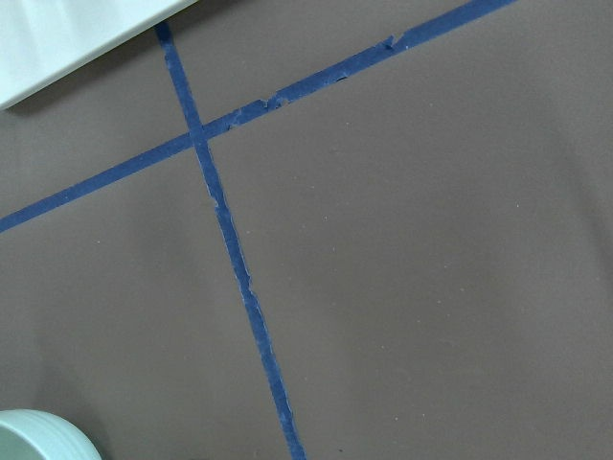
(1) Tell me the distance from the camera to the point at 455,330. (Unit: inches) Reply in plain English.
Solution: From the lens, the point at 455,330 is about 9.7 inches away.
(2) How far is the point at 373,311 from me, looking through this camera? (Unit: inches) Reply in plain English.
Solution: From where the picture was taken, the point at 373,311 is about 10.2 inches away.
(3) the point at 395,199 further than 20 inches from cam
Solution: no
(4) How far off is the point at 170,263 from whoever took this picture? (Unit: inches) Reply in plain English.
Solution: The point at 170,263 appears at a camera distance of 11.7 inches.
